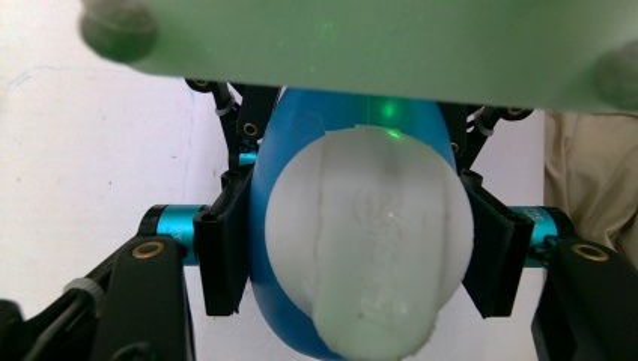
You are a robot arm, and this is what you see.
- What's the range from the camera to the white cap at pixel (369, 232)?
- roughly 5.7 centimeters
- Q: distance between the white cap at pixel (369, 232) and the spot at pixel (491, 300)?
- roughly 4.6 centimeters
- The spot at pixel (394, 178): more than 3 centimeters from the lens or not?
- yes
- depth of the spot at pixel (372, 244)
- roughly 5.7 centimeters
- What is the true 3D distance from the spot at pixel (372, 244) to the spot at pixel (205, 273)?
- roughly 4.4 centimeters
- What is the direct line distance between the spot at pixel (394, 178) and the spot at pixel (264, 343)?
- roughly 24.8 centimeters
